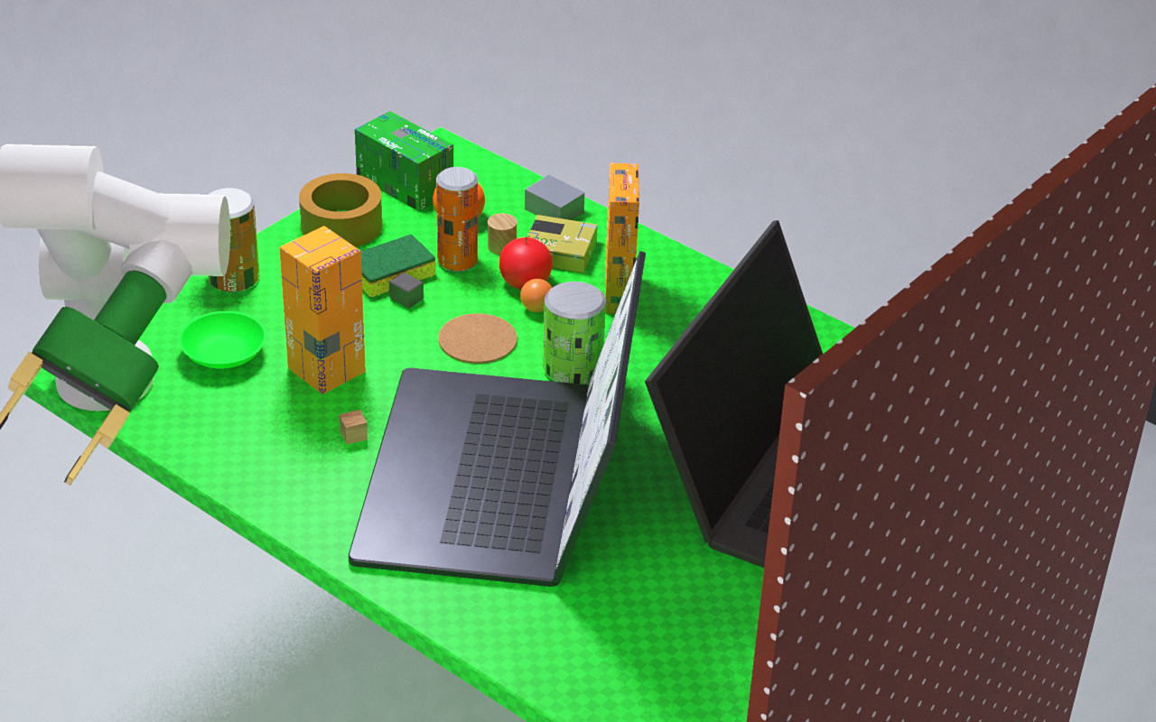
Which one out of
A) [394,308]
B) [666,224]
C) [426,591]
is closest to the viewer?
[426,591]

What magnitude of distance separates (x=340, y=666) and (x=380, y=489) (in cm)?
81.6

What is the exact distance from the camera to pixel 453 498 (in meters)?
2.40

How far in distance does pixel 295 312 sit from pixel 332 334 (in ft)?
0.17

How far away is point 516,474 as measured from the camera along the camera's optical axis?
8.008ft

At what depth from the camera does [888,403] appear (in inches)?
71.95

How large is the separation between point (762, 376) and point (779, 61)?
7.347 ft

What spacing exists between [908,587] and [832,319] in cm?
69.7

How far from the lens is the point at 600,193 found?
4174 millimetres

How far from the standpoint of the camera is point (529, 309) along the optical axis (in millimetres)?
2691

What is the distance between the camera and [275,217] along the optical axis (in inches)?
160.44

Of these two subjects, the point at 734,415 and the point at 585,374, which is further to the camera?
the point at 585,374

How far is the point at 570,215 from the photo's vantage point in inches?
112.71

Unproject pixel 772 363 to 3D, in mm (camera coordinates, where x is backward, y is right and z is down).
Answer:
(-2493, 228, 3)

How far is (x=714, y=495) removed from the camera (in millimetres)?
2372

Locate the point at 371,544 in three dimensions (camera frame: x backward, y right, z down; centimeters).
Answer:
(-234.3, -22.8, 20.3)

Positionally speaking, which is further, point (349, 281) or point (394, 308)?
point (394, 308)

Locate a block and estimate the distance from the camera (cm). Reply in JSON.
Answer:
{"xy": [406, 290], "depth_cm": 268.9}

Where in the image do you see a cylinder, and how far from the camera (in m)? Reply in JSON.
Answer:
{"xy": [500, 232], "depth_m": 2.780}
